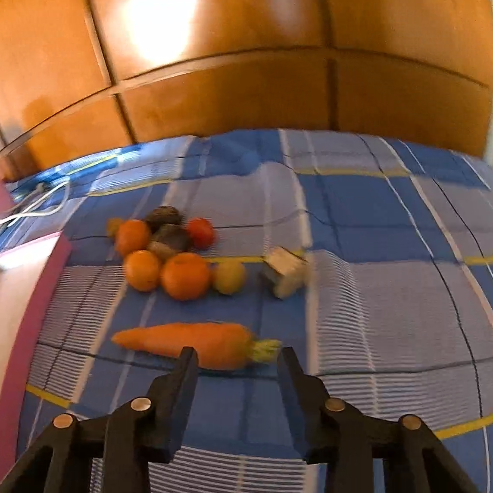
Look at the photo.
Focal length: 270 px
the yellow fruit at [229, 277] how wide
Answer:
Roughly 2.6cm.
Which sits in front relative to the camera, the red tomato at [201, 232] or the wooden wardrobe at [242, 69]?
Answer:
That's the red tomato.
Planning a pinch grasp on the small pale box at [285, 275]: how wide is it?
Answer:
3.1cm, roughly.
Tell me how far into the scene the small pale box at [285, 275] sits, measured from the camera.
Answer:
Roughly 17.9cm from the viewpoint.
